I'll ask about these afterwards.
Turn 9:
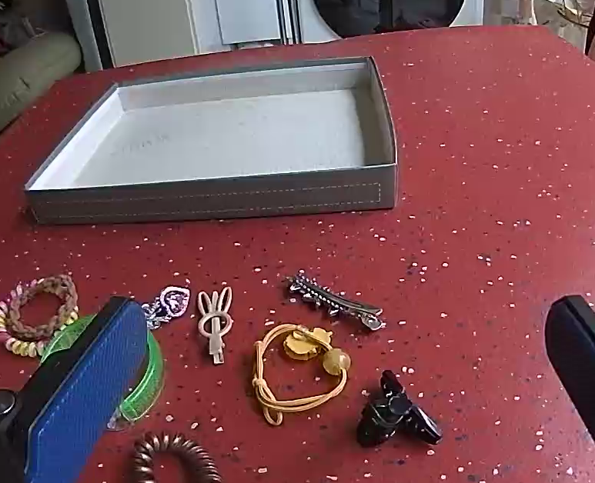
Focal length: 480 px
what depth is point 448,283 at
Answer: Approx. 27 cm
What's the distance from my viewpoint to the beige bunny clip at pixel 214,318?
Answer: Approx. 27 cm
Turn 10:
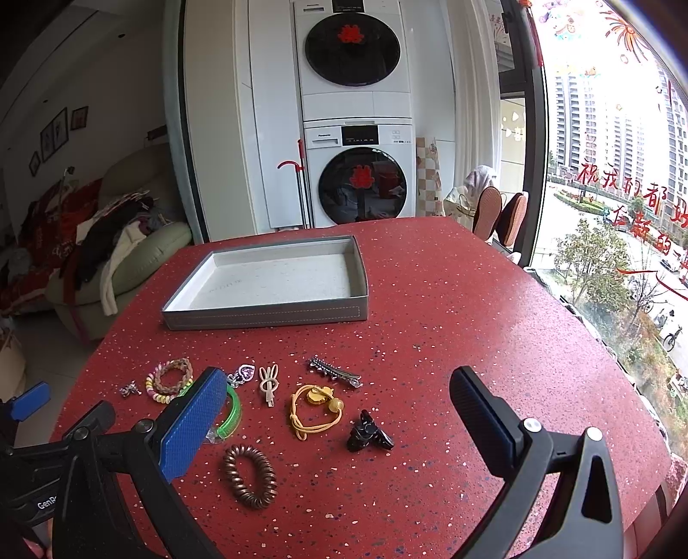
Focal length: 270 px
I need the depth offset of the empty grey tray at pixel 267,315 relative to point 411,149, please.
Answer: Approx. -95 cm
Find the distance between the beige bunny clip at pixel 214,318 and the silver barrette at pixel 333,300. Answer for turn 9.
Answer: Approx. 7 cm
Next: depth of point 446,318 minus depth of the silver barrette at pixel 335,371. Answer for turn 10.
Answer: Approx. 7 cm
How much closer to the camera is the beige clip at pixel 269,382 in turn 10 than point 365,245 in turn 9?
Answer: 5 cm
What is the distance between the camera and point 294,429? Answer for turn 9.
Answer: Approx. 21 cm
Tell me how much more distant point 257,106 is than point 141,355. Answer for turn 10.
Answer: Approx. 84 cm
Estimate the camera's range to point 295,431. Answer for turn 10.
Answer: Approx. 21 cm
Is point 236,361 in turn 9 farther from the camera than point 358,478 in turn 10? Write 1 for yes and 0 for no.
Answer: 1
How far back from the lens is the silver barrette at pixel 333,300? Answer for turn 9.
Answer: Approx. 26 cm
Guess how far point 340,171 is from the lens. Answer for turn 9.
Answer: Approx. 30 cm
